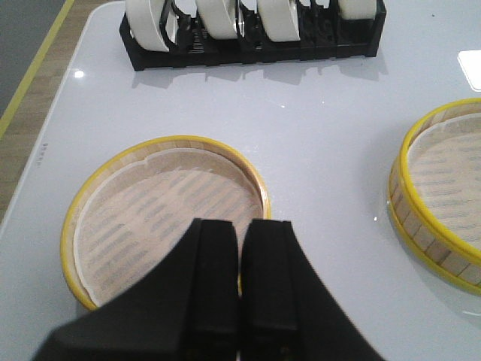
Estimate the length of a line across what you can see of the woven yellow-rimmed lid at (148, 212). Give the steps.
Physical size ≈ 21.6 cm
Edges: (61, 249), (253, 168)
Apparent size = √((253 − 61)² + (249 − 168)²) = 208 px
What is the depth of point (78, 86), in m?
0.623
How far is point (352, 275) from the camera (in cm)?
39.7
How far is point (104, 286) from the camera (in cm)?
38.2
